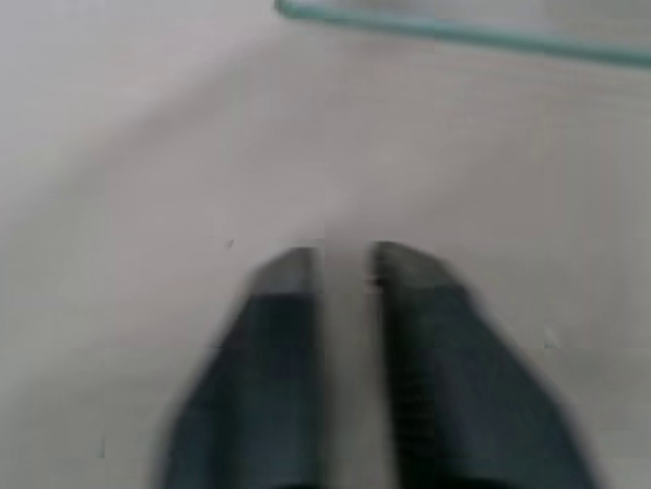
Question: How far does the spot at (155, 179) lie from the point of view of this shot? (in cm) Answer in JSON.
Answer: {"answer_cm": 11}

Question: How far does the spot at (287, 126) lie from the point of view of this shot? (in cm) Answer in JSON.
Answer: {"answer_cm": 12}

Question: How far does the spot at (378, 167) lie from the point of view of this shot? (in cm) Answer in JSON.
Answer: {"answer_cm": 11}

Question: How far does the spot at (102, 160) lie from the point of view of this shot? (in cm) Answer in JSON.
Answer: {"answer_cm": 11}

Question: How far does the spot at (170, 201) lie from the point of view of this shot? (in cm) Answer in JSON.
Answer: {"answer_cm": 11}

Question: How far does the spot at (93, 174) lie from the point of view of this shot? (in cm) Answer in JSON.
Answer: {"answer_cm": 11}

